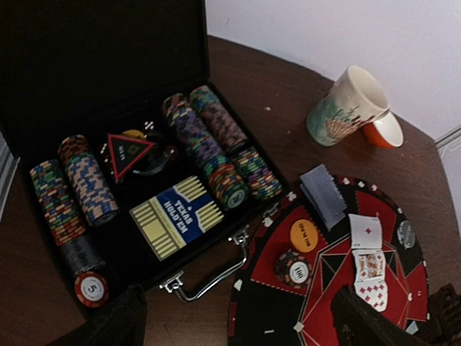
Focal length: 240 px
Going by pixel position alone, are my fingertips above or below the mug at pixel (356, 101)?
Below.

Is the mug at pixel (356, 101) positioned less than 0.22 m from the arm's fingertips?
No.

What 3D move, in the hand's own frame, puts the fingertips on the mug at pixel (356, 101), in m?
Right by 0.170 m, up by 0.059 m, forward by 0.276 m.

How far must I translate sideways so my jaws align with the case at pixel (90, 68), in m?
Left by 0.180 m.

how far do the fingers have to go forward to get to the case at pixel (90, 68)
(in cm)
About 20.1 cm.

